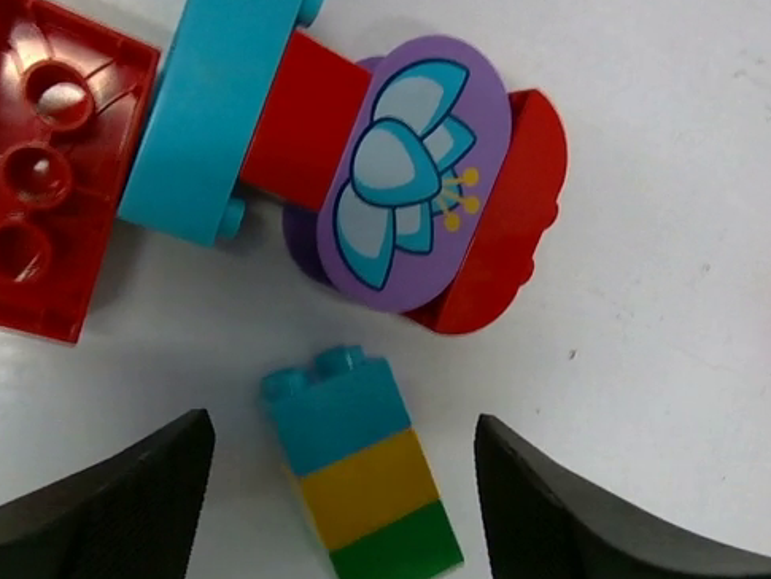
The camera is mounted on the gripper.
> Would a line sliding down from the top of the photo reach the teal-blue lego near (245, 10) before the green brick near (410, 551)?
Yes.
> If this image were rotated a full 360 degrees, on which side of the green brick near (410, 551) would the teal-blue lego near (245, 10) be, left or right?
Left.
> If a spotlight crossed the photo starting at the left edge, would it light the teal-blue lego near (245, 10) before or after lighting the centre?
Before.
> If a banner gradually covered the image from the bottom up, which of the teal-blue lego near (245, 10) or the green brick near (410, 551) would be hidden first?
The green brick.
